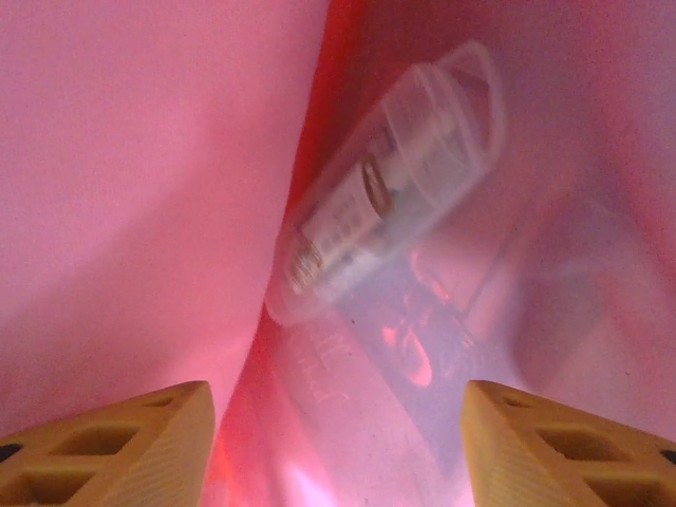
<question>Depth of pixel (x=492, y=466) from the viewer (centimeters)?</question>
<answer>Looks like 6.7 centimeters.</answer>
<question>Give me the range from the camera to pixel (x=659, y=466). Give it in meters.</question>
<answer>0.059 meters.</answer>
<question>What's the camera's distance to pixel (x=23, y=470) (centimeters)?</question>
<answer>Somewhere near 5.8 centimeters.</answer>
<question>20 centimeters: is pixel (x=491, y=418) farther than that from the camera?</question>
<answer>no</answer>
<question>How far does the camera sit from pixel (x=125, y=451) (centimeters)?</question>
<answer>6.2 centimeters or so.</answer>
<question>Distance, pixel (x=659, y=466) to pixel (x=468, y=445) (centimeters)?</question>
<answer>3.0 centimeters or so.</answer>
